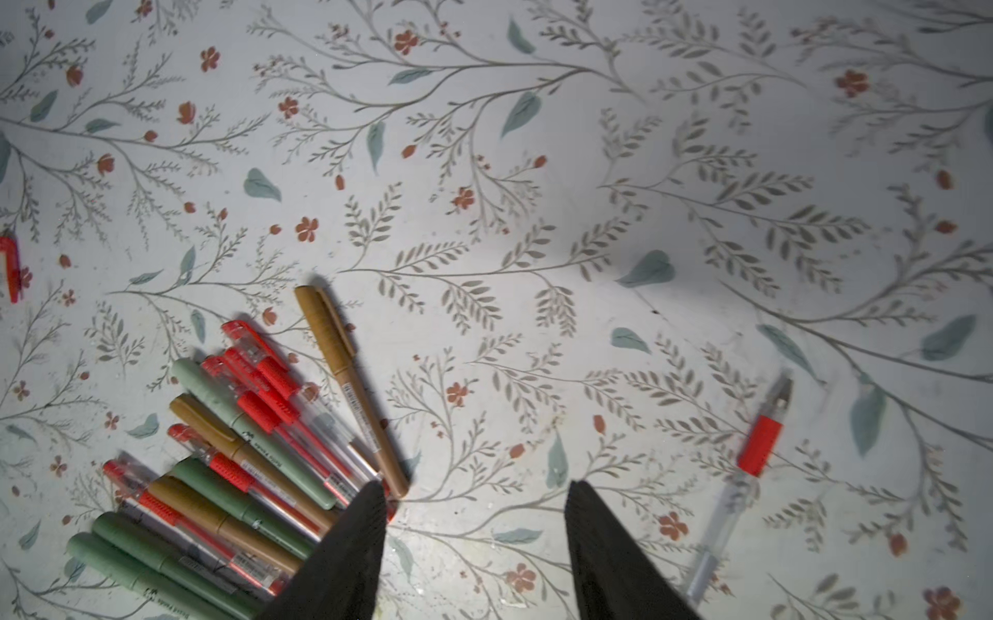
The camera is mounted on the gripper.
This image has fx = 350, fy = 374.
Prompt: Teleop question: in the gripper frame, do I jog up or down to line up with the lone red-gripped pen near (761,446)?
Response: down

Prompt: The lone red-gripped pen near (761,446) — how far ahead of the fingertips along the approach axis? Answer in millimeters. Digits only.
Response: 70

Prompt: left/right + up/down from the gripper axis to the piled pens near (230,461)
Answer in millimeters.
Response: left 162; down 97

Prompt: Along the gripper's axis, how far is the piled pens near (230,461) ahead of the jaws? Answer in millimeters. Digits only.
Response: 94

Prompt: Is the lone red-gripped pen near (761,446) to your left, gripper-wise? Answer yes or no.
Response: No

